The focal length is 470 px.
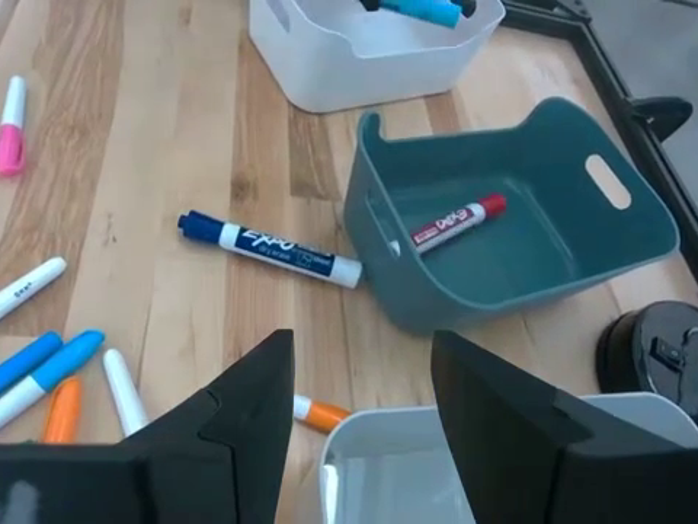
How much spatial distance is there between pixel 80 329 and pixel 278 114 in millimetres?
225

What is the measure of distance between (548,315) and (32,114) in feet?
1.304

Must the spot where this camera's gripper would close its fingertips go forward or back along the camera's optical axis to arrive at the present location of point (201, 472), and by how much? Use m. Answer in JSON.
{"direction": "back", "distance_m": 0.063}

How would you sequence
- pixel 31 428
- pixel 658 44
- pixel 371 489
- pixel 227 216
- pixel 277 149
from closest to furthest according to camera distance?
pixel 31 428
pixel 371 489
pixel 227 216
pixel 277 149
pixel 658 44

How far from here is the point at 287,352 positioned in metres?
0.092

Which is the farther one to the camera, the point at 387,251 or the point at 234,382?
the point at 387,251

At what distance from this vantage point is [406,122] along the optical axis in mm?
424

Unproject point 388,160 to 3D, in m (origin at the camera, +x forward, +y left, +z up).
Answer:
(0.339, -0.028, 0.072)

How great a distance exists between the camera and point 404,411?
0.201 meters

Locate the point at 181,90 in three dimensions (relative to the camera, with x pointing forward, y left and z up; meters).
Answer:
(0.365, 0.133, 0.136)

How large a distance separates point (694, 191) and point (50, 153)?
2.441 meters

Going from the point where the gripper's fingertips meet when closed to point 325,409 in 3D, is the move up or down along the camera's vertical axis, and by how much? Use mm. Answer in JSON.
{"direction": "down", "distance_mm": 62}

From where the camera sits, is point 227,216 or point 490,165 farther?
point 490,165

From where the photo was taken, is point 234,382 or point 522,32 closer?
point 234,382

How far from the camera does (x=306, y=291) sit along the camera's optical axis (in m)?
0.307

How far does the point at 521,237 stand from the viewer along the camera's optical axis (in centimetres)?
38.5

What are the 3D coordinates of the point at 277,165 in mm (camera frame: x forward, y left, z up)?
(356, 55, 73)

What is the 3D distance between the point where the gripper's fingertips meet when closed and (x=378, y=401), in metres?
0.186

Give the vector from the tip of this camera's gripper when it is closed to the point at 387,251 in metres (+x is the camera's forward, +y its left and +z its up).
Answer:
(0.164, -0.018, 0.025)

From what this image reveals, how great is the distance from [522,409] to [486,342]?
270 mm

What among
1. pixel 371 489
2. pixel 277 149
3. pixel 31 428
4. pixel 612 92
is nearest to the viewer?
pixel 31 428

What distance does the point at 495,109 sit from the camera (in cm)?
47.2

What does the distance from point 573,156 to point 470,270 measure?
0.402ft

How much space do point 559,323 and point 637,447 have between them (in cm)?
32.2

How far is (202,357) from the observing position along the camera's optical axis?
265mm

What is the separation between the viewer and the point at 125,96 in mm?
346

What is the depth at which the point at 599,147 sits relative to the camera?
0.361m
